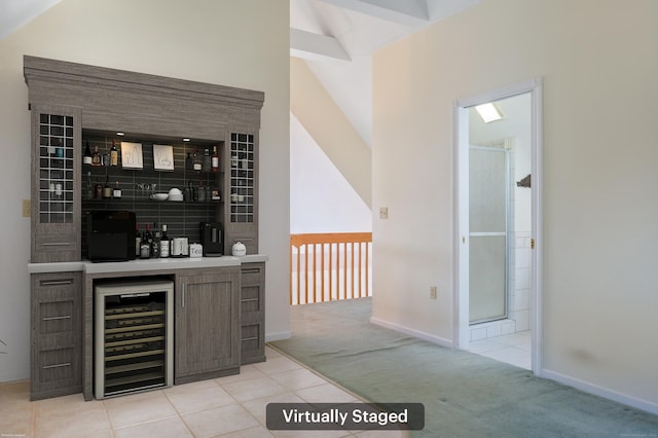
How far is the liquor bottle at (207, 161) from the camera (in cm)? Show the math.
Edges: (207, 148), (207, 171)
Physical size ≈ 19.7 cm
Size in pixels = 171 − 148 = 23 px
Focal length ≈ 460 px
Distance from the camera = focal length × physical size / size in pixels = 460 × 19.7 / 23 = 394.0 cm
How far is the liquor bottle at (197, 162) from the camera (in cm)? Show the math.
Edges: (197, 151), (197, 171)
Physical size ≈ 16.5 cm
Size in pixels = 171 − 151 = 20 px
Distance from the camera = focal length × physical size / size in pixels = 460 × 16.5 / 20 = 379.5 cm
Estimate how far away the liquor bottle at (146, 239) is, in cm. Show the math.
Edges: (147, 223), (145, 258)
Physical size ≈ 27.3 cm
Size in pixels = √((147 − 145)² + (258 − 223)²) = 35 px
Distance from the camera = focal length × physical size / size in pixels = 460 × 27.3 / 35 = 358.8 cm
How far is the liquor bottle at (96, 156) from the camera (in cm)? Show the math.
Edges: (96, 145), (96, 165)
Physical size ≈ 15.3 cm
Size in pixels = 165 − 145 = 20 px
Distance from the camera = focal length × physical size / size in pixels = 460 × 15.3 / 20 = 351.9 cm
